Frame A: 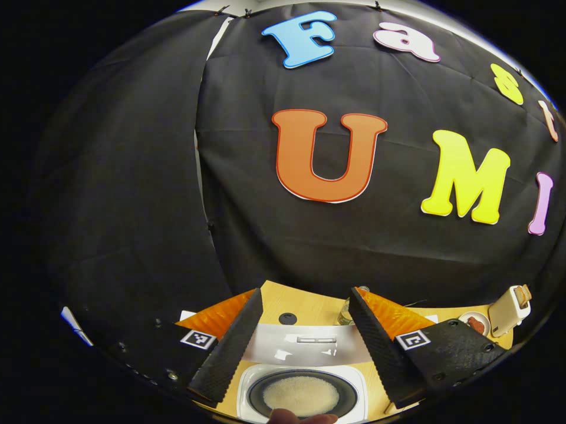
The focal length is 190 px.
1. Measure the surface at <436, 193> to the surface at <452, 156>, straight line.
130 mm
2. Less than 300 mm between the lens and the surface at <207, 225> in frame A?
no
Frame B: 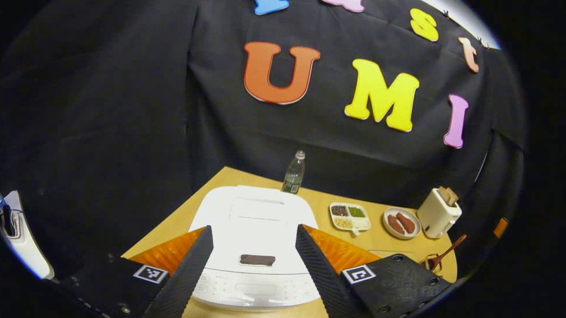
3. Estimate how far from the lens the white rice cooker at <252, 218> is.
293 mm
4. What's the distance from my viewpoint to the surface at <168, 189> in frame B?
708 mm
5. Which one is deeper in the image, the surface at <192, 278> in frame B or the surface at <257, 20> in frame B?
the surface at <257, 20> in frame B
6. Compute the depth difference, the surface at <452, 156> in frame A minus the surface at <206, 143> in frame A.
-188 mm
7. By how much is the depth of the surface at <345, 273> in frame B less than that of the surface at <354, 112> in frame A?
312 mm
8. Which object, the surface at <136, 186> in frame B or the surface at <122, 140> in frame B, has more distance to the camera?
the surface at <136, 186> in frame B
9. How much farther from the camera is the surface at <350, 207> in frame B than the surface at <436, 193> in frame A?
226 mm
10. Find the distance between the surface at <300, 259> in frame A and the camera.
552 mm
